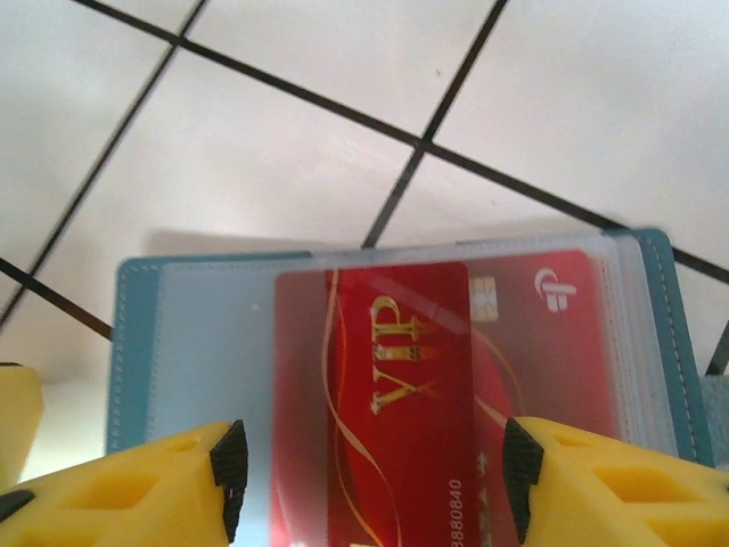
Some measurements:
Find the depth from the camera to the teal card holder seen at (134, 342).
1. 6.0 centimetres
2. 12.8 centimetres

2

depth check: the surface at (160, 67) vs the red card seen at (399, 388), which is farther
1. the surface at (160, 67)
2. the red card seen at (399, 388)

1

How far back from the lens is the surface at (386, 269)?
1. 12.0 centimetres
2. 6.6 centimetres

1

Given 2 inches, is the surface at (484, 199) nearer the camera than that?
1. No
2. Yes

1

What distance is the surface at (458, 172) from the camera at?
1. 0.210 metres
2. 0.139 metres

2

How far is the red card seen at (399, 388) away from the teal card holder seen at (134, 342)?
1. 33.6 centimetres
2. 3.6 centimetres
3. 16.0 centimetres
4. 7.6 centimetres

4

